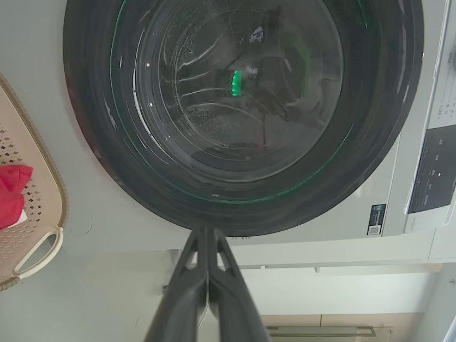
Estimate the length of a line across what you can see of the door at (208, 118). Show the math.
Physical size ≈ 43.0 cm
Opposite edges: (76, 118), (406, 118)
Size in pixels = 406 − 76 = 330 px
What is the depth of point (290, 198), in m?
0.421
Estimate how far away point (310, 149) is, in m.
0.406
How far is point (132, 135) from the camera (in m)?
0.400
